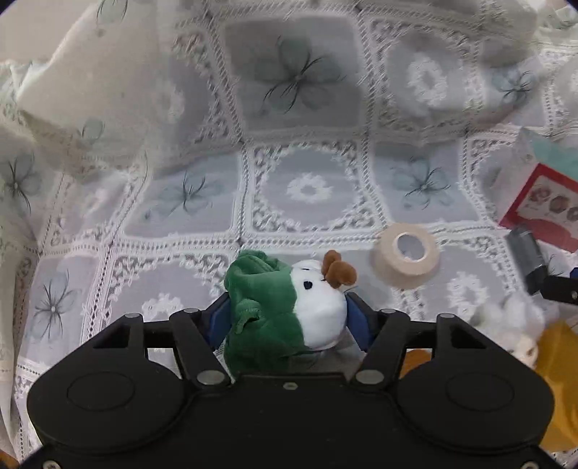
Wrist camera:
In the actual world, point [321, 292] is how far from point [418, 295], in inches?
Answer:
about 4.2 in
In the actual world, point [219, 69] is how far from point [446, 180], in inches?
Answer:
about 10.2 in
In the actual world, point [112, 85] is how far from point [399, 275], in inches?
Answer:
about 11.6 in
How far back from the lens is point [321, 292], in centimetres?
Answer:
about 12.6 cm
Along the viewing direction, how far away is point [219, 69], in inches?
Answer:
about 7.4 in
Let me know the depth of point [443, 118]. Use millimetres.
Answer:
about 218 mm
